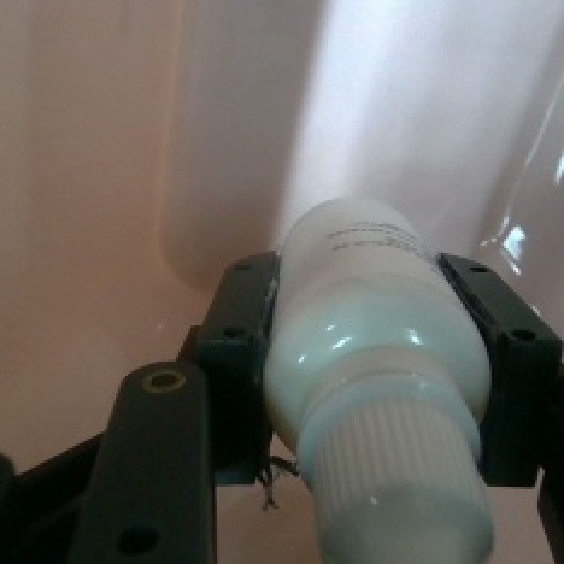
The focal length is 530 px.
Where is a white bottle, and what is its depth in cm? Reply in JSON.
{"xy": [377, 365], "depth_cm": 6.8}
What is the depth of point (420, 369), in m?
0.067
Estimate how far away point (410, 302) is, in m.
0.073
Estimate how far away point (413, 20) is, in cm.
13.2
